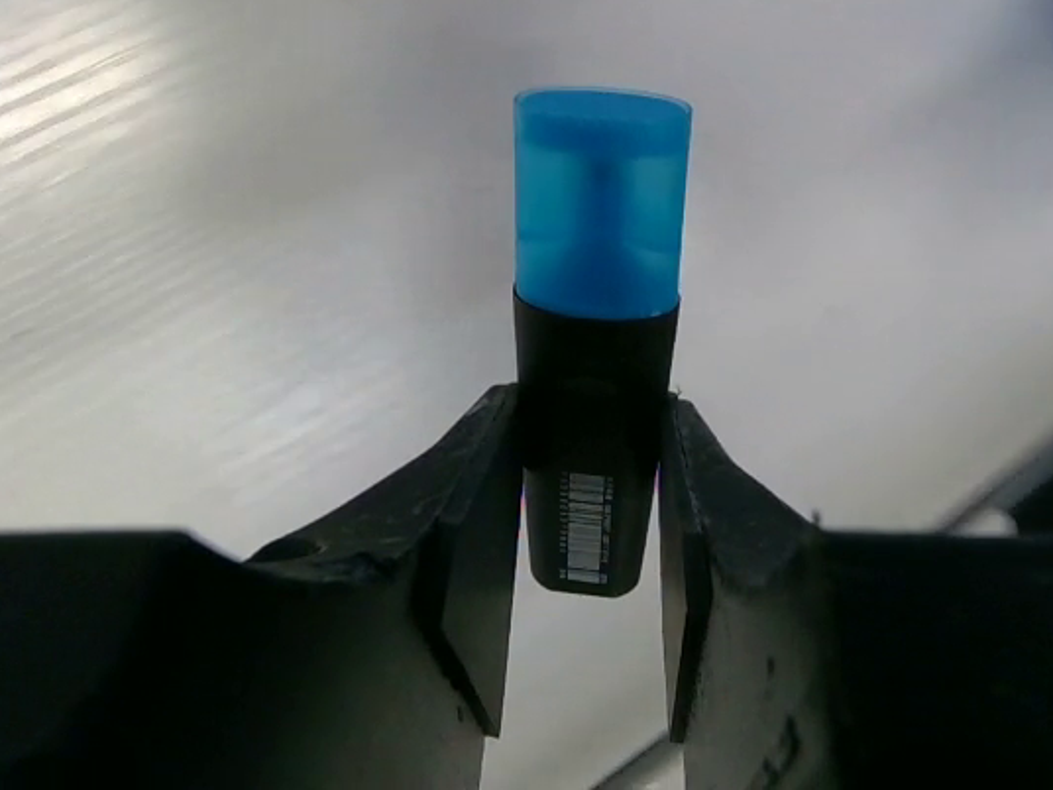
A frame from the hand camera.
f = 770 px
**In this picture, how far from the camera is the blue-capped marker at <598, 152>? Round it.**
11 centimetres

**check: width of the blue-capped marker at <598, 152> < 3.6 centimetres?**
Yes

